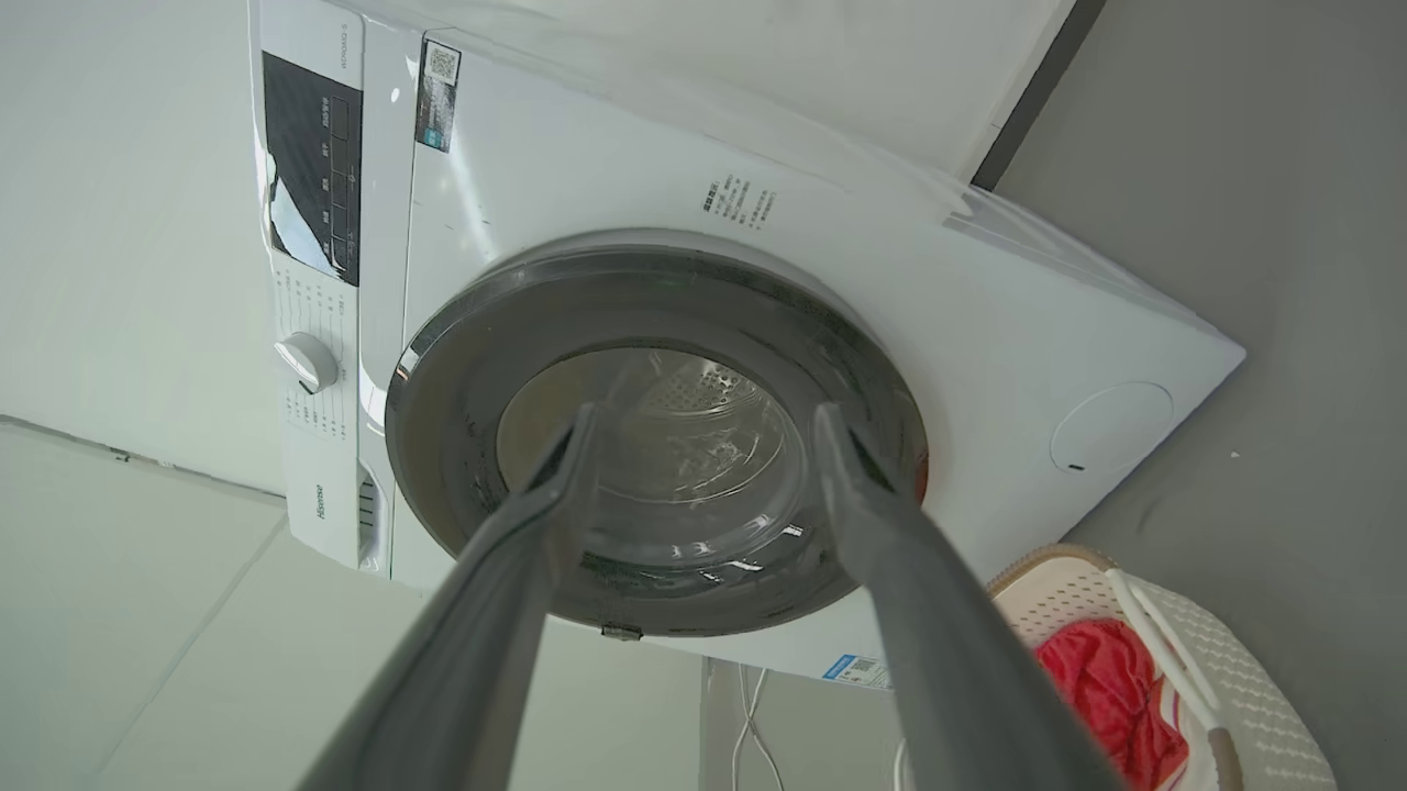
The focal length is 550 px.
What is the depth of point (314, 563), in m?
1.315
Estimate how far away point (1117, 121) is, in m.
0.724
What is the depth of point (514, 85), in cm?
35.5
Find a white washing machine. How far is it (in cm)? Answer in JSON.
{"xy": [568, 232], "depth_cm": 41.0}
